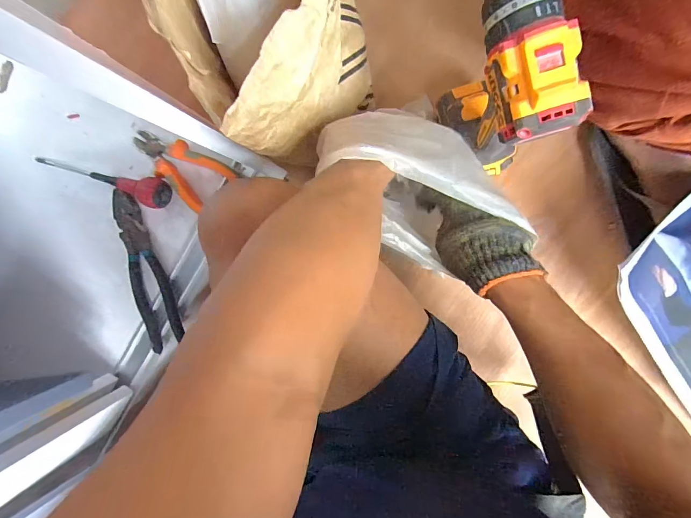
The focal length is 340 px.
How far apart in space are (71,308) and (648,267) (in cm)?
83.9

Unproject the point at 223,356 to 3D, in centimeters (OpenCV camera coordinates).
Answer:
(-5.5, 4.4, 15.4)

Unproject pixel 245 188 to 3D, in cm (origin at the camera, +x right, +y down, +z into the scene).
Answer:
(-8.7, -6.2, 29.8)

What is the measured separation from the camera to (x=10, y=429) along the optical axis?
36.6 centimetres

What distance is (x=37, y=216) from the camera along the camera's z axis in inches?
21.52

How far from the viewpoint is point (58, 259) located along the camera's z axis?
56.2 centimetres

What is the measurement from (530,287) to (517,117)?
0.495 feet

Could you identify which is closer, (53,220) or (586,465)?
(586,465)

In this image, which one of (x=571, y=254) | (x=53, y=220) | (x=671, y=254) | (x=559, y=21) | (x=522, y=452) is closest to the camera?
(x=559, y=21)

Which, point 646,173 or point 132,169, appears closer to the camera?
point 646,173

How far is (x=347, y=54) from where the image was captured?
16.28 inches

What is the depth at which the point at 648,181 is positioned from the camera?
0.43m

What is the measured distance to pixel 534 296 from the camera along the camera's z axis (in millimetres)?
308

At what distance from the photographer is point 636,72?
257mm

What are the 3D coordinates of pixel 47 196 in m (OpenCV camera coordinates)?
(-0.467, -0.098, 0.534)

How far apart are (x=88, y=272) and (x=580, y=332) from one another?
2.169 feet

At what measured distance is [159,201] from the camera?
0.47 metres

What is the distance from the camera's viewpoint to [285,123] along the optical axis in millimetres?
332

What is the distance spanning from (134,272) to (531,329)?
510 millimetres

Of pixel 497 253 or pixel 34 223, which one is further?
pixel 34 223

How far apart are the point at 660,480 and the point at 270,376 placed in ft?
0.95

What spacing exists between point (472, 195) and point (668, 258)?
0.27 metres

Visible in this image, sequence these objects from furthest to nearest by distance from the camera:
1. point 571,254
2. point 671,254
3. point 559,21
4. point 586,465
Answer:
point 571,254
point 671,254
point 586,465
point 559,21
